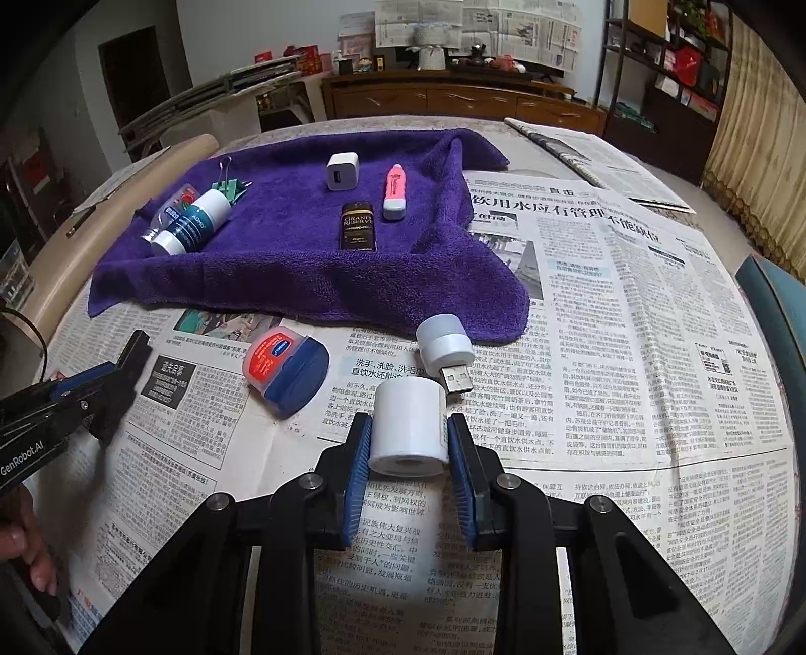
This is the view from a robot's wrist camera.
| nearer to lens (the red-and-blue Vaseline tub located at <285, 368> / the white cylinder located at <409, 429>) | The white cylinder. |
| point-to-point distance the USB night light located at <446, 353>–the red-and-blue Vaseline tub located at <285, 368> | 69 millimetres. |
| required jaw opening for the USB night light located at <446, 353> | 22 millimetres. |
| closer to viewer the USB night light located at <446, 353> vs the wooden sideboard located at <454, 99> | The USB night light. |
